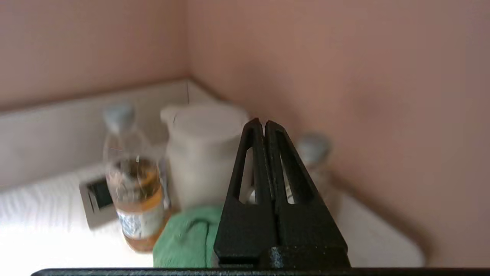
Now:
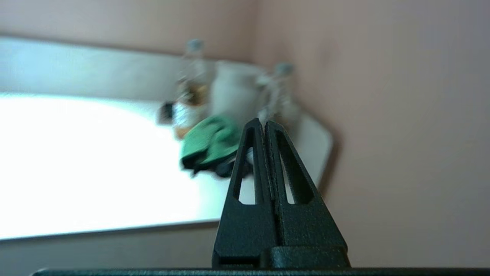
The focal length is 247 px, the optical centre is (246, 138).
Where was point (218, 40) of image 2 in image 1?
[140, 61]
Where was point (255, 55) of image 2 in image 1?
[201, 72]
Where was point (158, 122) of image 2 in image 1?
[90, 225]
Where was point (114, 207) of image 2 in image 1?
out of view
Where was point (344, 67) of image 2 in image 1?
[419, 138]
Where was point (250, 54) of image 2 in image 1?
[189, 68]
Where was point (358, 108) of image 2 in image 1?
[463, 208]
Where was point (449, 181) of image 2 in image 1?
out of view
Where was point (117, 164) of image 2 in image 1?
out of view
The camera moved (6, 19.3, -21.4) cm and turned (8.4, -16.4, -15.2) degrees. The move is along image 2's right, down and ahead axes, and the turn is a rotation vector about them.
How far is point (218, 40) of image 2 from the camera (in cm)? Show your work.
Same point in image 1: (140, 61)
Lens distortion: small
With the camera's turn undone = (140, 61) rotated by (-8.4, 16.4, 15.2) degrees = (235, 89)
Disparity in y = 89 - 40 = 49 px
Pixels from centre = 89 - 138 = -49 px
Depth = (focal length * move down - pixels from centre * move ahead) / disparity = (247 * 19.3 - (-49) * (-21.4)) / 49 = (4767.1 - 1048.6) / 49 = 3718.5 / 49 = 75.9 cm
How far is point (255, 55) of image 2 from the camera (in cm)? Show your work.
Same point in image 1: (201, 72)
Lens distortion: small
With the camera's turn undone = (201, 72) rotated by (-8.4, 16.4, 15.2) degrees = (285, 110)
Disparity in y = 110 - 55 = 55 px
Pixels from centre = 110 - 138 = -28 px
Depth = (focal length * move down - pixels from centre * move ahead) / disparity = (247 * 19.3 - (-28) * (-21.4)) / 55 = (4767.1 - 599.2) / 55 = 4167.9 / 55 = 75.8 cm
